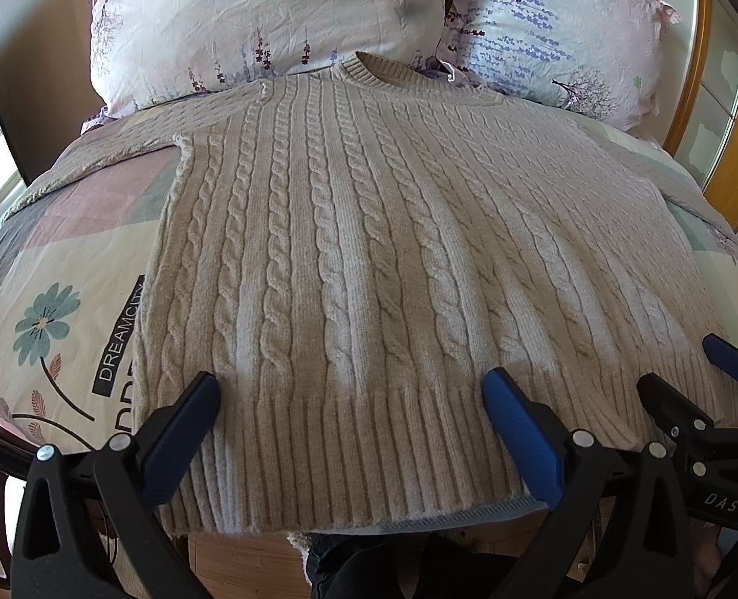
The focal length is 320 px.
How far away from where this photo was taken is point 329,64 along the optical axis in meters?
0.31

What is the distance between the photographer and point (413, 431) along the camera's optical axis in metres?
0.10

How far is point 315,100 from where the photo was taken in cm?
26.0

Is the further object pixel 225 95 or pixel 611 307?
pixel 225 95

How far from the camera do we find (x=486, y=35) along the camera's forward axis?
0.987ft

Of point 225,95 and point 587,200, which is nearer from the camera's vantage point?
point 587,200

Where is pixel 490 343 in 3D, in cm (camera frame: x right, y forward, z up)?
(4.6, 11.4, -1.7)

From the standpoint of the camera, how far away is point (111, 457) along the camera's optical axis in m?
0.05

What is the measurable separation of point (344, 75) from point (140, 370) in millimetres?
375

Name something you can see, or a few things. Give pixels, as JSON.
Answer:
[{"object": "beige cable-knit sweater", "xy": [354, 240]}, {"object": "patterned bedspread", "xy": [52, 281]}]

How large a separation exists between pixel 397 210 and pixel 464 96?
27.8 centimetres

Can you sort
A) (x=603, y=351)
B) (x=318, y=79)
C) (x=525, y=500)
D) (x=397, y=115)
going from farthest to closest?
(x=318, y=79)
(x=397, y=115)
(x=603, y=351)
(x=525, y=500)

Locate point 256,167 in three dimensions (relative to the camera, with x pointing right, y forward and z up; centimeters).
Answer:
(-7.2, 18.1, 8.5)

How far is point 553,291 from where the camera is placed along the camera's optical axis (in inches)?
5.31

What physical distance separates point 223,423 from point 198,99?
392 mm

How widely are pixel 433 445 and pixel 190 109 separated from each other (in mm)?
396

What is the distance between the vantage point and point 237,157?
19.0 cm

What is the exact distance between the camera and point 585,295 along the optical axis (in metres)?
0.13
